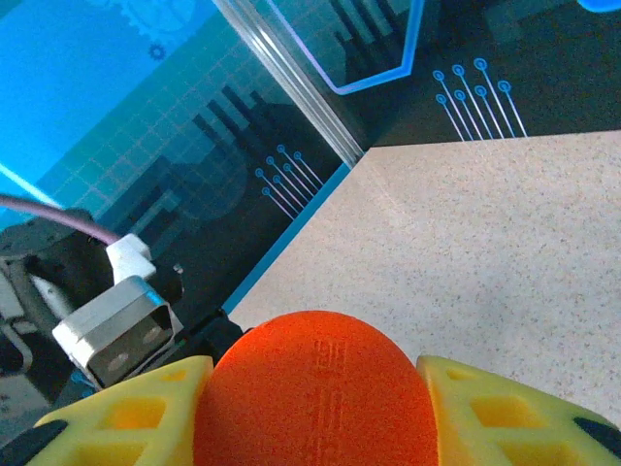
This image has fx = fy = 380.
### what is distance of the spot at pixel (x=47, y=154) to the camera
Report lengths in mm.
645 mm

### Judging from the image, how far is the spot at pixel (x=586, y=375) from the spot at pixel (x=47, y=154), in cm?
79.7 cm

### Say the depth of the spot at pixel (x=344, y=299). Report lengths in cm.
55.9 cm

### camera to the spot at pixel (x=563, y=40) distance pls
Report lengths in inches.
16.0 in

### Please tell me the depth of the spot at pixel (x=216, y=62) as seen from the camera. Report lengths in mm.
753 mm

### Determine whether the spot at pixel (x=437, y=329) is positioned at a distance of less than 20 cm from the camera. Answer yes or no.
no

